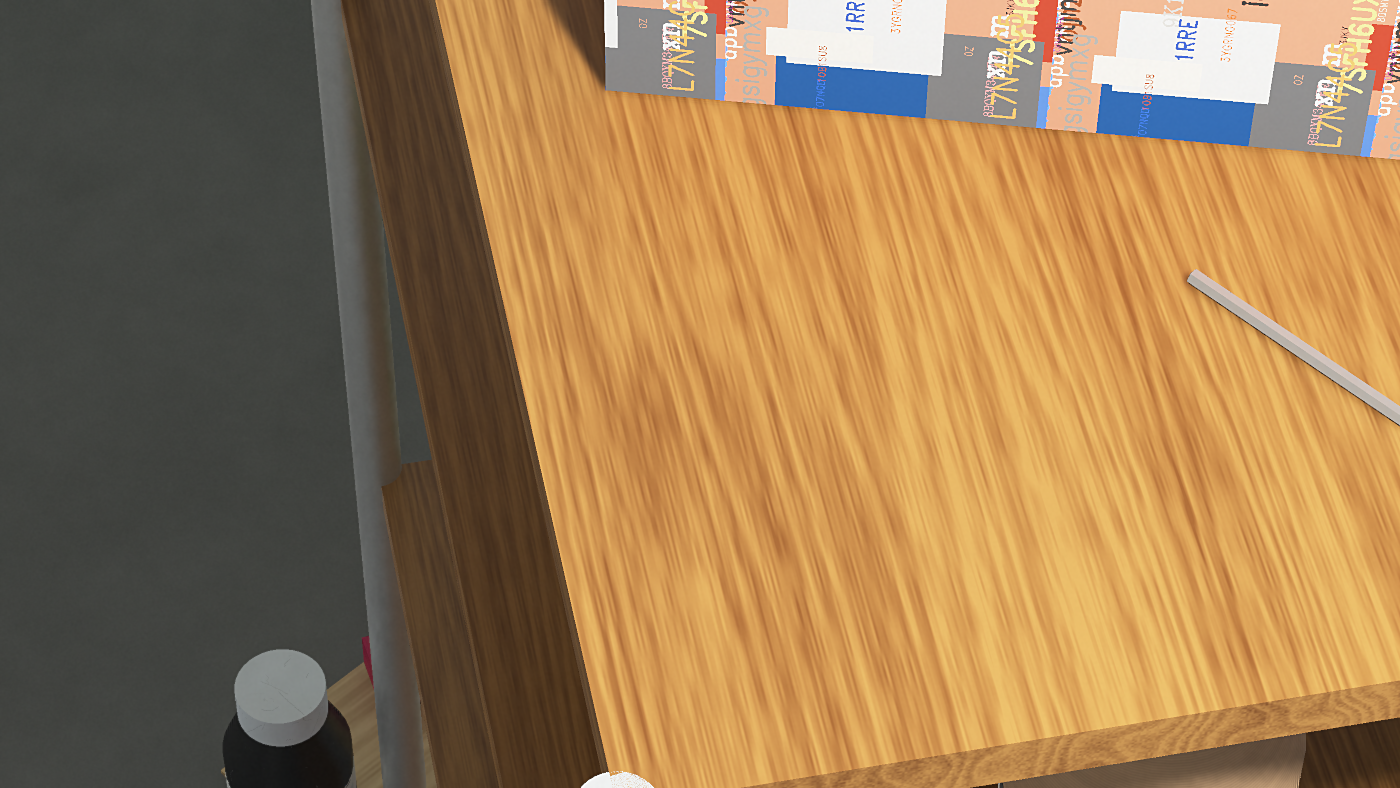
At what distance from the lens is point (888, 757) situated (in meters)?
0.72

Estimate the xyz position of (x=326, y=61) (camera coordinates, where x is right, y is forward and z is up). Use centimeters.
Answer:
(-10.2, 115.4, 9.1)

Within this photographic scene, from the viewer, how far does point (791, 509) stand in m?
0.75

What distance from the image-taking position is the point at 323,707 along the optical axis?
139.1 cm

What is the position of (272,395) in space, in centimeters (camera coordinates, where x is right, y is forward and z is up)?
(-16.3, 161.2, -0.1)

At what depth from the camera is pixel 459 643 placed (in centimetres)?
125.8

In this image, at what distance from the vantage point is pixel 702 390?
767mm

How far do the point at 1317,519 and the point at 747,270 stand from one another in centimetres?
11.6

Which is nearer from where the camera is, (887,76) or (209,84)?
(887,76)

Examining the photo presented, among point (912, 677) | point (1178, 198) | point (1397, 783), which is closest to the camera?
point (912, 677)

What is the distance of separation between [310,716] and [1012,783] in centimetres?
57.2

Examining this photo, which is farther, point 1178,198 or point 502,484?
point 502,484

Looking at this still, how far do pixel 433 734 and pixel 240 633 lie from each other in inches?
12.46

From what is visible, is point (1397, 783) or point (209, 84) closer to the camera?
point (1397, 783)

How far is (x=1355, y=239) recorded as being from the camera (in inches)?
31.16

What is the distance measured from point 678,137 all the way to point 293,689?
61.4 centimetres

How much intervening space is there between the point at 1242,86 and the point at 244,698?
66.3cm

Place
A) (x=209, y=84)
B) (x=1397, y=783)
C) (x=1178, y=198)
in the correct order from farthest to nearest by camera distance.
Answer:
1. (x=209, y=84)
2. (x=1397, y=783)
3. (x=1178, y=198)

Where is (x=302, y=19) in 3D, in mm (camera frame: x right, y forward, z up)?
(-163, 1740, 154)

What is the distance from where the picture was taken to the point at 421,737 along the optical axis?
1408 millimetres

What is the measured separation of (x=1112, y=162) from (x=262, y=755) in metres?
0.65

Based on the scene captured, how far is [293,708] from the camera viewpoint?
1385mm

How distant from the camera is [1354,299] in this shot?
2.566ft
